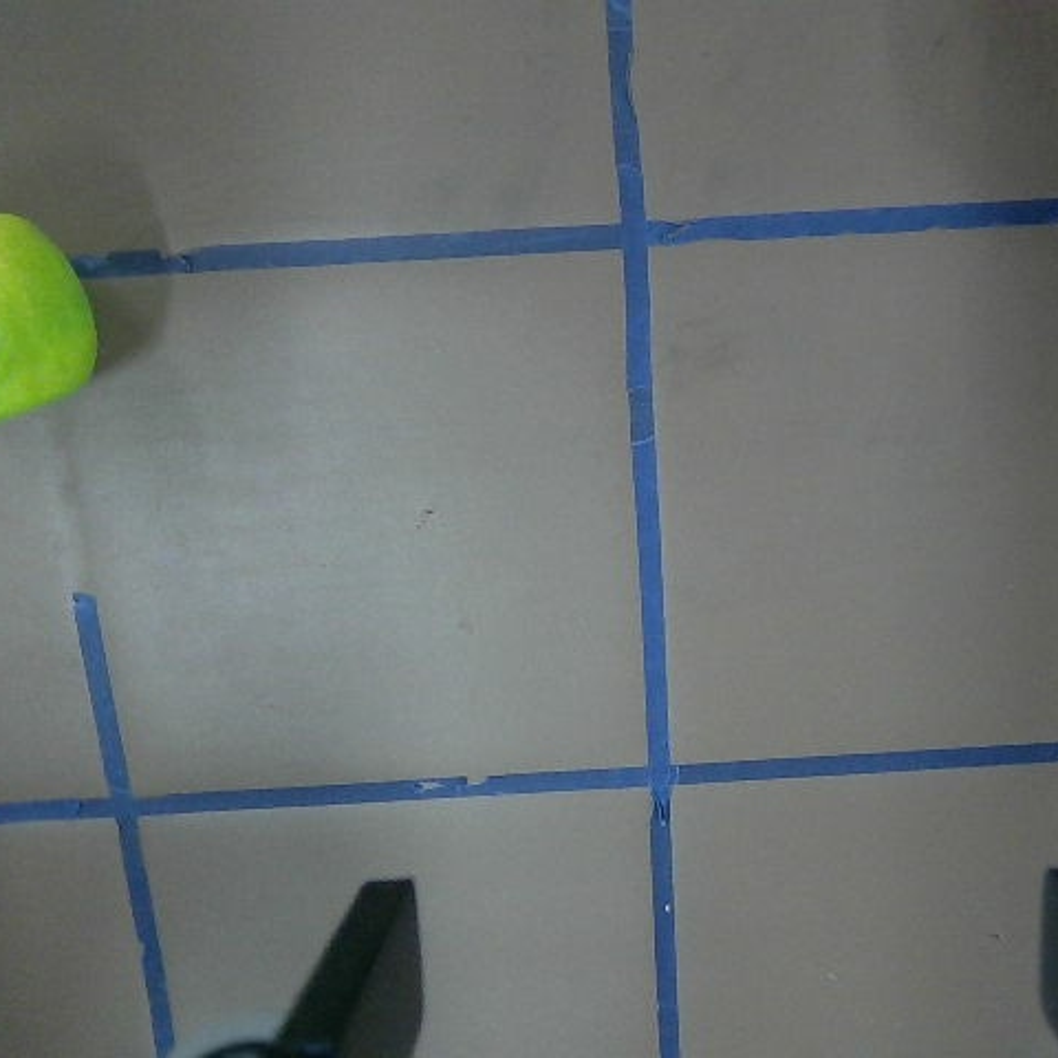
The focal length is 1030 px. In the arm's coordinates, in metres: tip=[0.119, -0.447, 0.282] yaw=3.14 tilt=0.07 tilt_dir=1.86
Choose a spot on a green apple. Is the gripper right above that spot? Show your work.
Green apple: at (14, 307)
Spot straight below the gripper: (664, 549)
Gap right in the picture ≈ -0.225 m
Gap up in the picture ≈ 0.106 m
Picture right, in the arm's axes = (cos(yaw), sin(yaw)) = (cos(3.14), sin(3.14)) = (-1.000, 0.002)
Picture up, in the arm's axes = (-sin(yaw), cos(yaw)) = (-0.002, -1.000)
Move = gap right × picture right + gap up × picture up = -0.225 × (-1.000, 0.002) + 0.106 × (-0.002, -1.000) = (0.225, -0.106) m
Goal = tip + move = (0.119, -0.447) + (0.225, -0.106) = (0.344, -0.553) m
Length of the move = √(0.225² + (-0.106)²) = 0.249 m
Lined up (within 0.02 m)? 0.249 ≥ 0.02, so no
